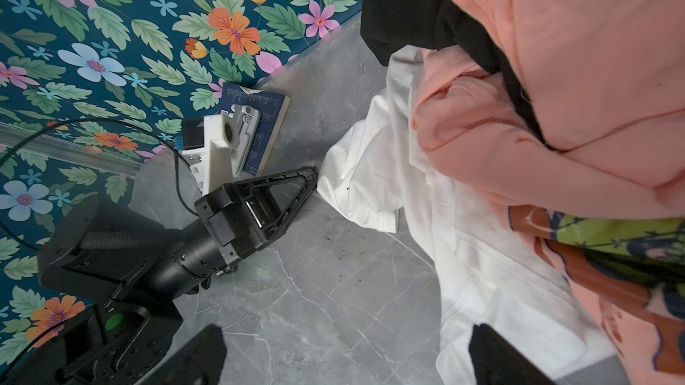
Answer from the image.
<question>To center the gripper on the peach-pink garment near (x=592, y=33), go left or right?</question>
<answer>Right, I think.</answer>
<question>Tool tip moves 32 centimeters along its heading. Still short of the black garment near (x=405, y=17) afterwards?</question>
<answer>No.</answer>
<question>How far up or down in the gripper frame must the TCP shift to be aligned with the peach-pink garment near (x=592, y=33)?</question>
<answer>Moving 9.6 centimeters up aligns it.</answer>
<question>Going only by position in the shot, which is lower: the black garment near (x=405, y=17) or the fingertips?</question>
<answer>In the shot, the fingertips appear lower than the black garment near (x=405, y=17).</answer>
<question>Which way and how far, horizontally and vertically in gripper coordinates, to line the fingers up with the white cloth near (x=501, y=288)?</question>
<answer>To center the white cloth near (x=501, y=288) on the tool axis, the gripper moves 11.0 centimeters right and 4.9 centimeters down.</answer>
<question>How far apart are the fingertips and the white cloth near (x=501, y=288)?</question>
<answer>Around 13.8 centimeters, I'd say.</answer>
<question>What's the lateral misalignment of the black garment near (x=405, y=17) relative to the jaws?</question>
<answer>Roughly 4.9 centimeters right for the black garment near (x=405, y=17).</answer>
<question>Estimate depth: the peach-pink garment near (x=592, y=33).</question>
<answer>Around 12.2 centimeters.</answer>
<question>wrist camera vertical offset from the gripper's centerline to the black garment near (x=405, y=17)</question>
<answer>Moving 11.1 centimeters up aligns it.</answer>
